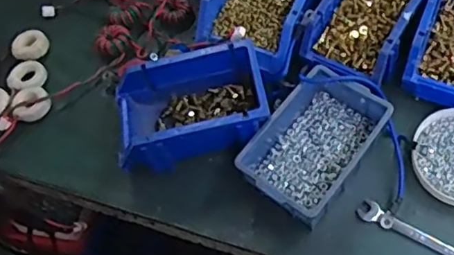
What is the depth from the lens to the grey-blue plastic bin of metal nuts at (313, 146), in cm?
58.2
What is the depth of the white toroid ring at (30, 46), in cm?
70.9
